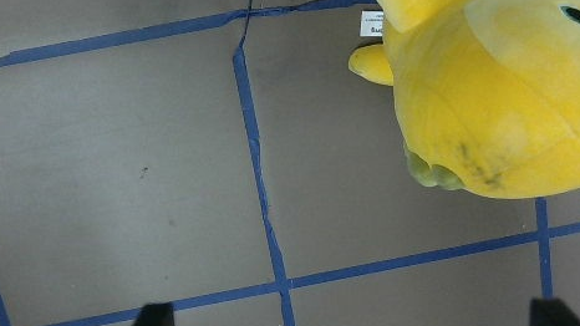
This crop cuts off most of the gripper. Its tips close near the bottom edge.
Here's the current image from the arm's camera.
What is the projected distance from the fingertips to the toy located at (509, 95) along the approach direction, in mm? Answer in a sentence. The approach-axis offset between the TCP and the toy located at (509, 95) is 105 mm.
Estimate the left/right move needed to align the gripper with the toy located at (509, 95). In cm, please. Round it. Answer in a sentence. Measured sideways from the fingers, the position of the toy located at (509, 95) is 8 cm to the right.
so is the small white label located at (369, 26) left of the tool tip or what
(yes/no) No.
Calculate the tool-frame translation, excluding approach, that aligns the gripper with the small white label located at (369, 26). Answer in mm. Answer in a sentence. Aligning the claw with the small white label located at (369, 26) in gripper coordinates takes 39 mm to the right and 90 mm up.
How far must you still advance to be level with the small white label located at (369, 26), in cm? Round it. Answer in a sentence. Depth-wise, along the approach, the small white label located at (369, 26) lies in front of the fingers by 31 cm.
